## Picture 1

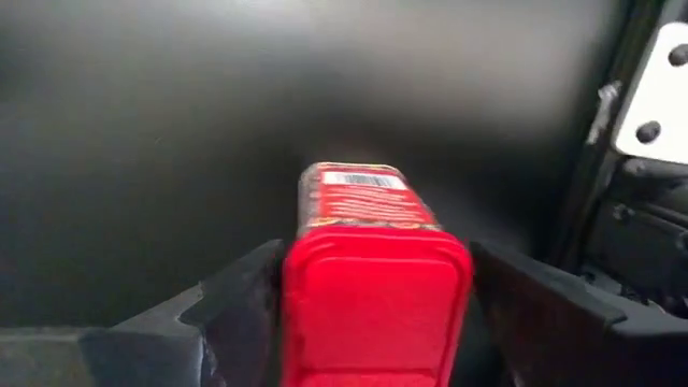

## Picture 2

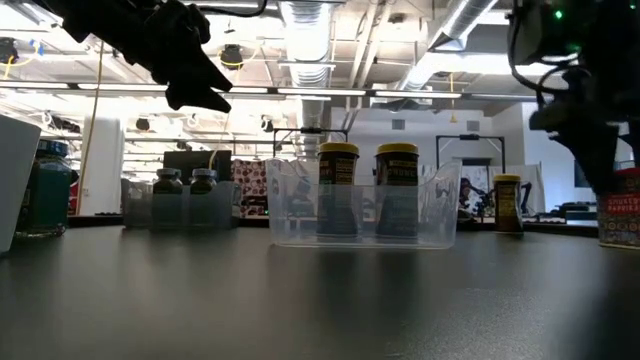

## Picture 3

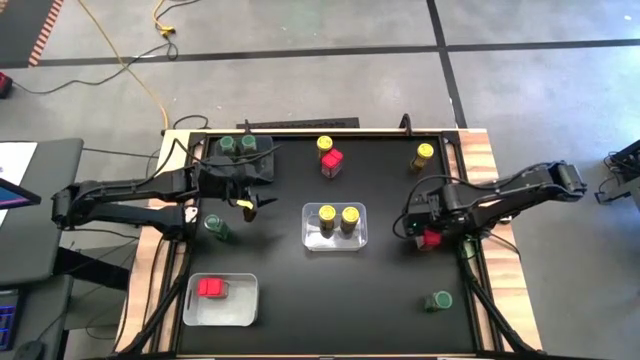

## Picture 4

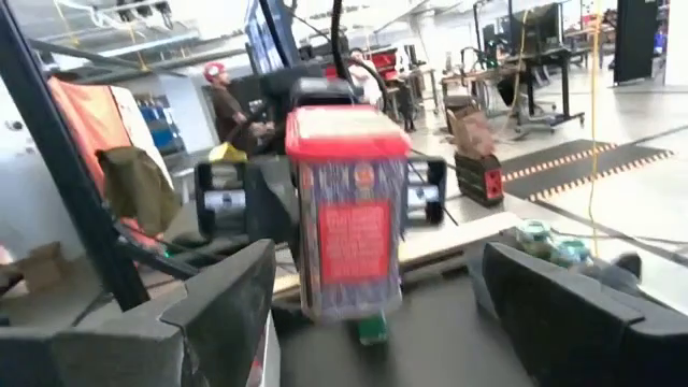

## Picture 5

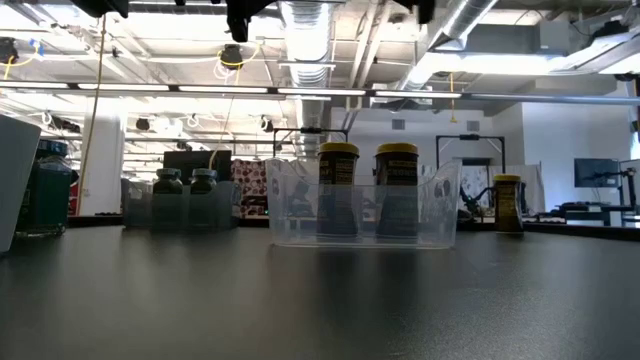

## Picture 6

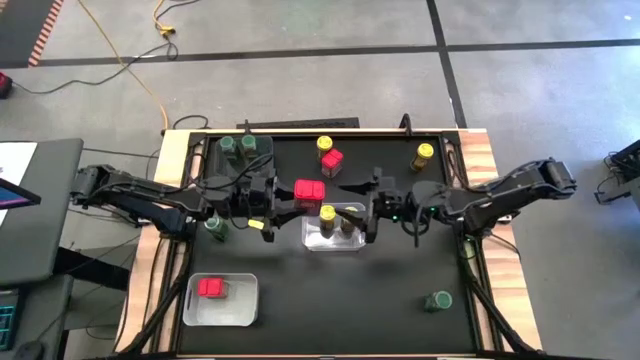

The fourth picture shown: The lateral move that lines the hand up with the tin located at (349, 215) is 0.4 in left.
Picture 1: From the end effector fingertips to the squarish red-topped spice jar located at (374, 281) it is 0.9 in.
